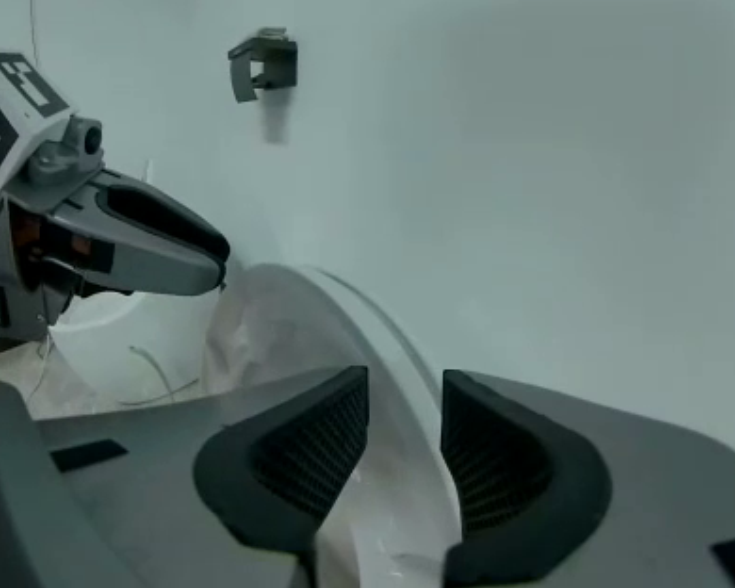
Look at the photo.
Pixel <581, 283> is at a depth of 30.1 centimeters.
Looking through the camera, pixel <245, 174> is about 83.8 centimeters away.
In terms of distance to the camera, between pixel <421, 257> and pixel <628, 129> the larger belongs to pixel <421, 257>.
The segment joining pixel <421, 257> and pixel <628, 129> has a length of 35.0 centimeters.
